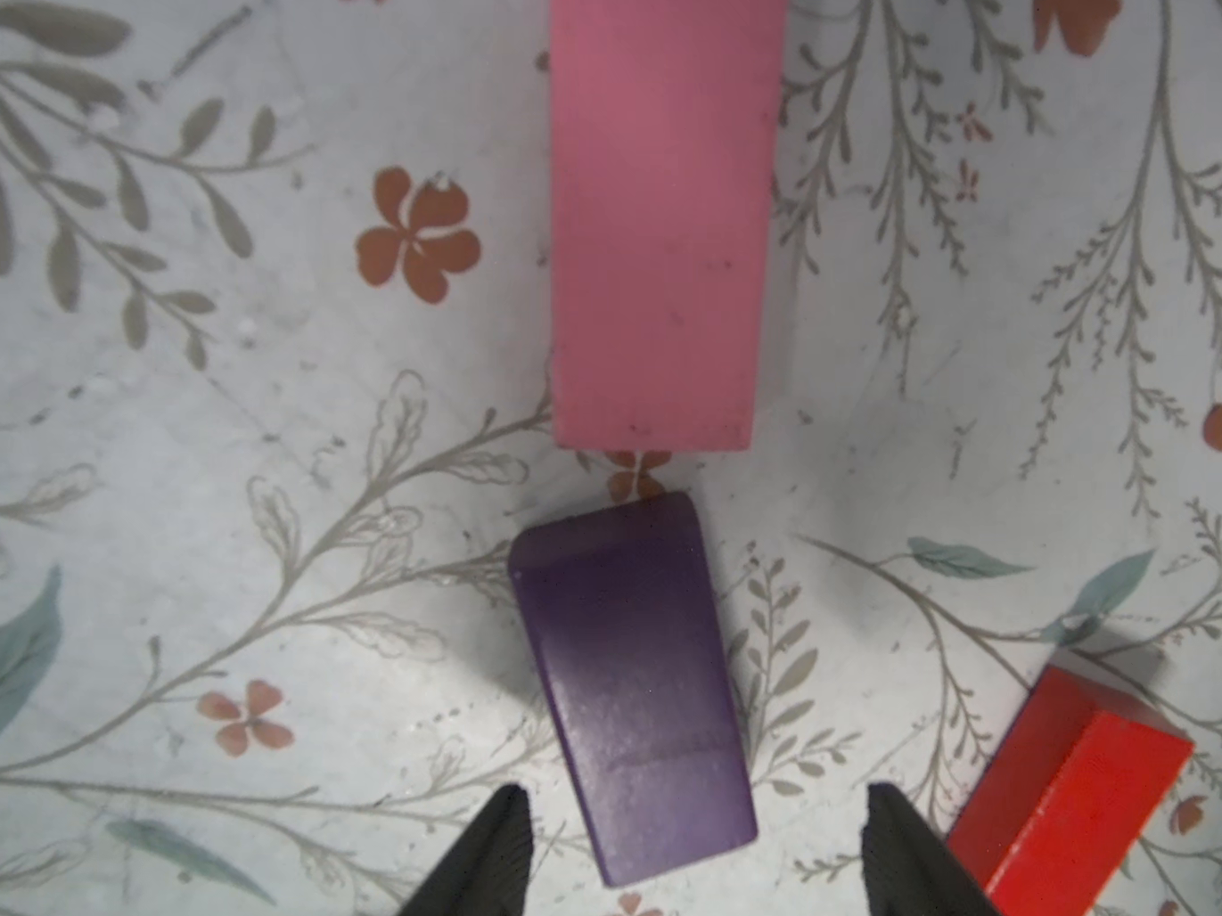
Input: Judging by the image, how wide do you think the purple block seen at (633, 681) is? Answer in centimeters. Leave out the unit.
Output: 2.9
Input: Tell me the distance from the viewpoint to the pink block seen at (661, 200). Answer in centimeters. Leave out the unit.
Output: 7.5
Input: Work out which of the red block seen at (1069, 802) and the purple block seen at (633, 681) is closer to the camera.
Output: purple block
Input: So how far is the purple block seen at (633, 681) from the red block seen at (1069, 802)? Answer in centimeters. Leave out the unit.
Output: 9.4
